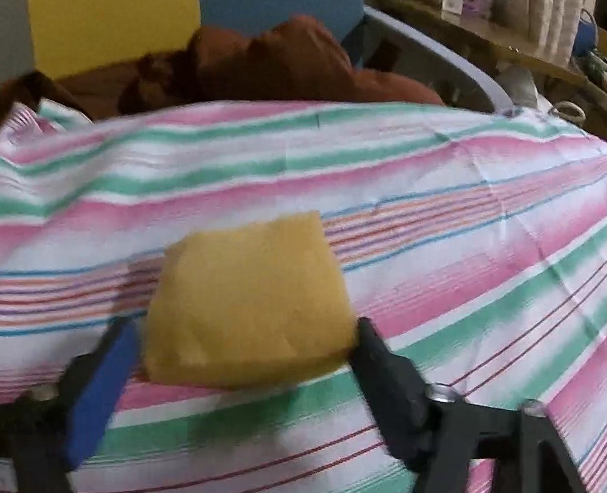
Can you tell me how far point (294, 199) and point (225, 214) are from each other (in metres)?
0.04

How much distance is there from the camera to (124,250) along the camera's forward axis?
15.0 cm

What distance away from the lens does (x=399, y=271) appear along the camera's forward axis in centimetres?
16.7

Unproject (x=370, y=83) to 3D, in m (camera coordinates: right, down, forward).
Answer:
(0.064, -0.142, 0.284)

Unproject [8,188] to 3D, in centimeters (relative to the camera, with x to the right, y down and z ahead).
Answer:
(-17.5, -3.4, 15.3)

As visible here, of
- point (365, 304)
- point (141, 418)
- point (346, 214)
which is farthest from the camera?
point (346, 214)

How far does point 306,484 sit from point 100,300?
0.11 metres

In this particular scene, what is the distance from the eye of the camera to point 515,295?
167mm

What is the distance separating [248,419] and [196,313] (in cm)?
4.3

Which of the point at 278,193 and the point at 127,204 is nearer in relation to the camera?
the point at 127,204

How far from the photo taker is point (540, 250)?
0.19 m

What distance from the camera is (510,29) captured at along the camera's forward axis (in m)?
0.90

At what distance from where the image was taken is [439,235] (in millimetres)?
185

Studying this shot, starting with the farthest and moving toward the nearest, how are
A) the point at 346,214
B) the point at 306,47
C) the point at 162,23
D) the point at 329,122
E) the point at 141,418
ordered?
the point at 162,23 → the point at 306,47 → the point at 329,122 → the point at 346,214 → the point at 141,418

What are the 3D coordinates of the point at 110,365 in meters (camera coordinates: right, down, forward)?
(-0.051, 0.034, 0.082)

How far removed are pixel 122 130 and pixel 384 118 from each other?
0.20 metres

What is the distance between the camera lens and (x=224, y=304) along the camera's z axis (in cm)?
11.0

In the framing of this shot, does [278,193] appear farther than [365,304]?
Yes

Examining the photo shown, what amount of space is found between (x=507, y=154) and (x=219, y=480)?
0.30 m

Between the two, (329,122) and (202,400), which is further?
(329,122)

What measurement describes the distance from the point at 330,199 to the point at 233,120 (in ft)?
0.32

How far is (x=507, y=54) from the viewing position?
600 millimetres

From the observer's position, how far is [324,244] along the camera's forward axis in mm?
129
